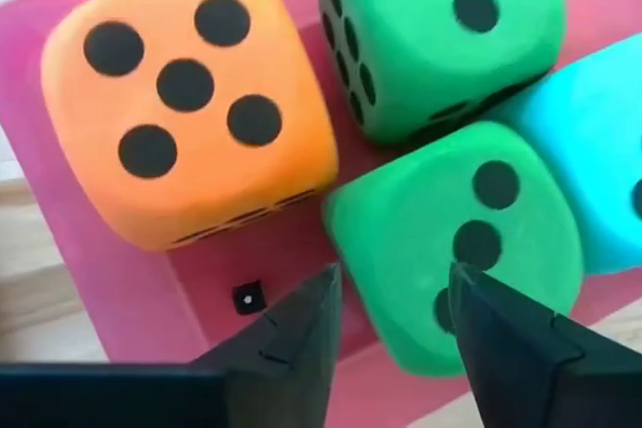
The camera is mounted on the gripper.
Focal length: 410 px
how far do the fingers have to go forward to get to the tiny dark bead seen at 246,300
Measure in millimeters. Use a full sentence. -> The fingertips would come level with the tiny dark bead seen at 246,300 after a forward move of 74 millimeters.
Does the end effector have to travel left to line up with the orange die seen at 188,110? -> yes
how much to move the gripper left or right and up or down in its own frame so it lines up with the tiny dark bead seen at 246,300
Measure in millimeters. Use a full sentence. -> The in-plane displacement from the gripper axis to the tiny dark bead seen at 246,300 amounts to 67 millimeters to the left and 55 millimeters down.
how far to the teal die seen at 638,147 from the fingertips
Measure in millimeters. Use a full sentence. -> The teal die seen at 638,147 is located 105 millimeters from the end effector's fingertips.
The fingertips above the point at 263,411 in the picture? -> Yes.
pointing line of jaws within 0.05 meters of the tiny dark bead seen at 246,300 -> no
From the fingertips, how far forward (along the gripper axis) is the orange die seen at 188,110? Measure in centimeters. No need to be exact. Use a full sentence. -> The axial distance from the jaws to the orange die seen at 188,110 is 3 centimeters.
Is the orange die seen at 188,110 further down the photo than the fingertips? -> No.
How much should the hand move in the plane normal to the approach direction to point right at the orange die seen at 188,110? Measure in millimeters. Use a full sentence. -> The alignment correction needed for the orange die seen at 188,110 in the gripper's frame is 62 millimeters to the left and 41 millimeters up.
